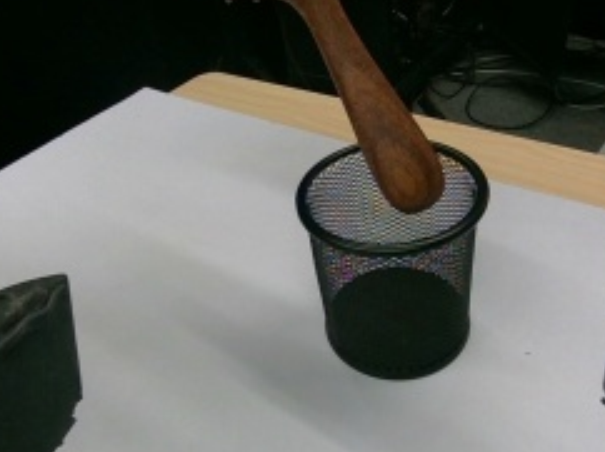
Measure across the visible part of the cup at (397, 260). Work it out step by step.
Physical size ≈ 7.3 cm
Edge pixels: (313, 260), (471, 260)
Size in pixels = 471 − 313 = 158 px
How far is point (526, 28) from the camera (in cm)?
165.0
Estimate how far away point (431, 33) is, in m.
1.910
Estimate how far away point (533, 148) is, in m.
0.461
